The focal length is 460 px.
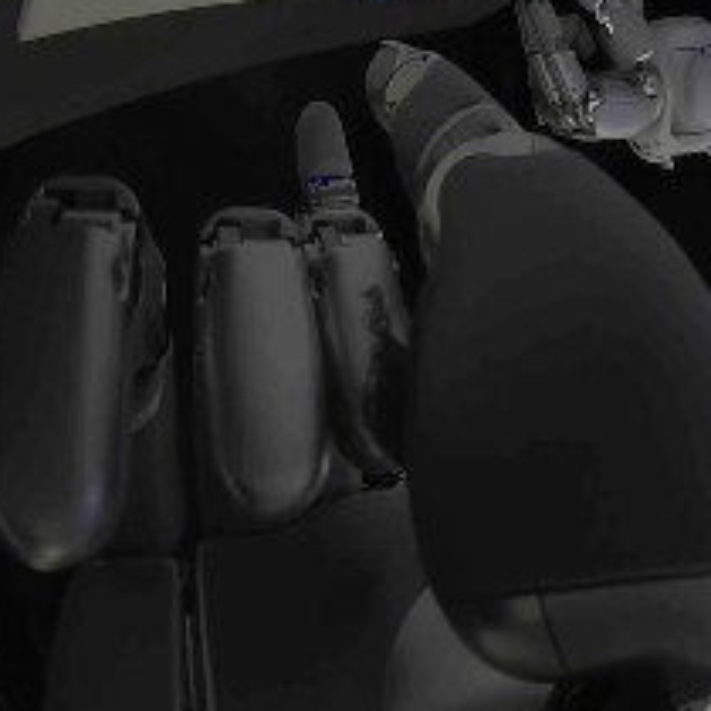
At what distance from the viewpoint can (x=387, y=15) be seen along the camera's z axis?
43.0 centimetres

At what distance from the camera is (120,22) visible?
193 millimetres

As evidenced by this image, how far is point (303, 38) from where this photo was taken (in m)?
0.380

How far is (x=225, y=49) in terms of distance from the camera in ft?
1.020

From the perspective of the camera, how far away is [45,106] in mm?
233

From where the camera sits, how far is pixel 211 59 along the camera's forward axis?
0.317 meters

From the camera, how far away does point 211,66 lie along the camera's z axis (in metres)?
0.335

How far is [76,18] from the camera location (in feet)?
0.522

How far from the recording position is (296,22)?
0.328 metres
